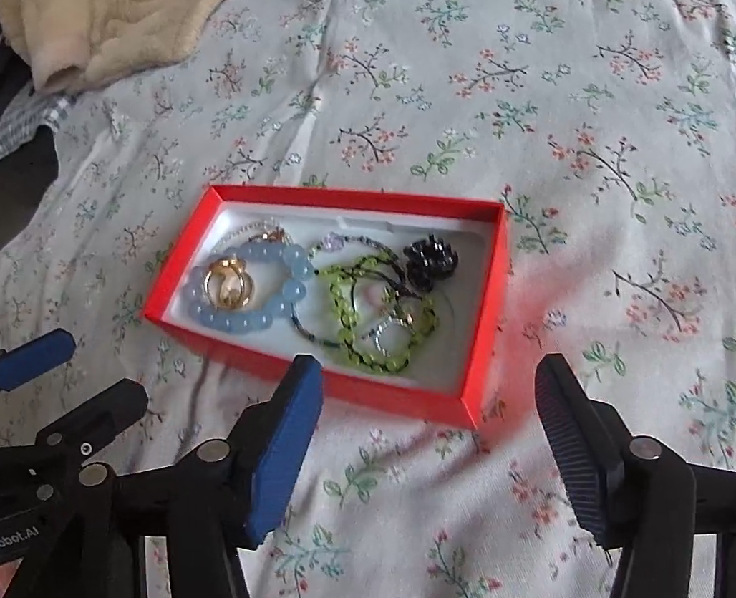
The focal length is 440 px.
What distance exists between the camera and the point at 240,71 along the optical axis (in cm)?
39.2

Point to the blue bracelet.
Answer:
(231, 323)

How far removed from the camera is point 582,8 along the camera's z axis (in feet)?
0.886

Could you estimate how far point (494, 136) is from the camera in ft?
0.876

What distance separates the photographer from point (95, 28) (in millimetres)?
549

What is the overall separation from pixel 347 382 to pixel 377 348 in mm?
22

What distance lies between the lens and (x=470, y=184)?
0.261m

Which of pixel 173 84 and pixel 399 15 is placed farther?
pixel 173 84

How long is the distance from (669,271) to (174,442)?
0.303 metres

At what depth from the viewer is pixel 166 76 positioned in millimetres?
436

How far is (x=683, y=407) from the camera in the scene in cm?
16.2

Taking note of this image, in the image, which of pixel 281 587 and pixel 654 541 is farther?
pixel 281 587

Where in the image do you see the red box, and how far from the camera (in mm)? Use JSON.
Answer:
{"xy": [389, 392], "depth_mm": 177}

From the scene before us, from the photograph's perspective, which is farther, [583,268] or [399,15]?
[399,15]

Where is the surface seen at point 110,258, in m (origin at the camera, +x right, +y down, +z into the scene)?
(-0.228, -0.028, 0.339)

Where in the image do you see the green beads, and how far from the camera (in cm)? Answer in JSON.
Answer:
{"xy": [346, 319], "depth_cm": 20.4}

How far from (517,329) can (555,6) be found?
0.898 ft

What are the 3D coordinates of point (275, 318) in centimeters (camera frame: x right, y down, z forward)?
(-4.7, 1.0, 21.9)

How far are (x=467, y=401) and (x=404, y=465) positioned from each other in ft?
0.193

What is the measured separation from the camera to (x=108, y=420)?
0.478 ft
